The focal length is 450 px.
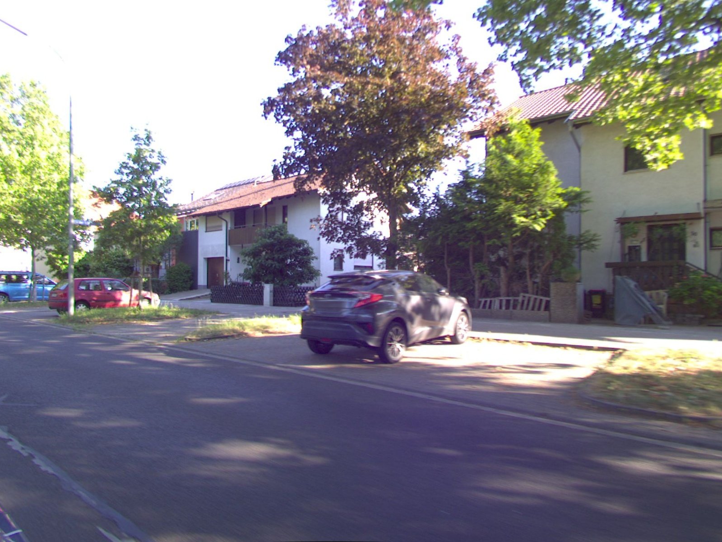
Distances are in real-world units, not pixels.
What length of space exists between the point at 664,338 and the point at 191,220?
33.5 metres

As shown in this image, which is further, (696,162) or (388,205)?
(388,205)

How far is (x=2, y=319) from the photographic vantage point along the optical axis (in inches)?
637

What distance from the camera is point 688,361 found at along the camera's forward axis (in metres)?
6.94

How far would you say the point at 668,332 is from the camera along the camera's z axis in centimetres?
1097

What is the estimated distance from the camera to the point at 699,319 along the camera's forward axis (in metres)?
12.6

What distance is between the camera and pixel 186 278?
30367 mm

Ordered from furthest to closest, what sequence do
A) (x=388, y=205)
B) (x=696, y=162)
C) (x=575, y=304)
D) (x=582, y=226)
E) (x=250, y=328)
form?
1. (x=388, y=205)
2. (x=582, y=226)
3. (x=696, y=162)
4. (x=575, y=304)
5. (x=250, y=328)

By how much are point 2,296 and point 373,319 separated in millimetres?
23886

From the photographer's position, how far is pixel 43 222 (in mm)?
24223

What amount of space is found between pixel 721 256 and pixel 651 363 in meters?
10.7

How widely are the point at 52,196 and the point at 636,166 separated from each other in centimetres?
2446

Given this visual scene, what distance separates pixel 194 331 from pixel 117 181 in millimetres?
6866

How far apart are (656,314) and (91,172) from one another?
130 feet

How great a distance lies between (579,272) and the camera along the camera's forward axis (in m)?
13.0

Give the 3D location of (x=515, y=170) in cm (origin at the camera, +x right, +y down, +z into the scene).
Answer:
(444, -282, 1332)

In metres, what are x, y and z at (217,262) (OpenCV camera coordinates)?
(-9.76, -0.54, 29.96)

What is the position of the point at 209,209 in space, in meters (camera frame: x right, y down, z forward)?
(-10.52, -4.14, 30.54)

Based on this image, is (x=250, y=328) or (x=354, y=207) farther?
(x=354, y=207)

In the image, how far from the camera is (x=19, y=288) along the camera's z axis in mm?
22661

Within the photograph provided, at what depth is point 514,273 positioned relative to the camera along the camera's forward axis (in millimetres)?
14576

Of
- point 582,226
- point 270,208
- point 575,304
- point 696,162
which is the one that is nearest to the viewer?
point 575,304

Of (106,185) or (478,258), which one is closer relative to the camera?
(106,185)
